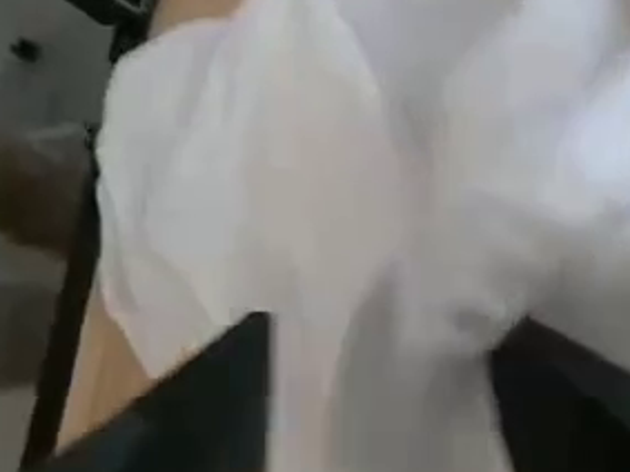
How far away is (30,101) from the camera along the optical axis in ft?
5.72

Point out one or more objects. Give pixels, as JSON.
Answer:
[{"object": "white shirt", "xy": [390, 308]}]

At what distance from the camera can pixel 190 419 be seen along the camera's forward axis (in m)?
0.07

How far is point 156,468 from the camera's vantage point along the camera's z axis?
0.06 metres

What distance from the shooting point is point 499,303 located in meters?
0.10

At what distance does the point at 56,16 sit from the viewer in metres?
1.79

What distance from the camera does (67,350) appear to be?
1.193 feet

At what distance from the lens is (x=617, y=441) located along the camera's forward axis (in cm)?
6.8
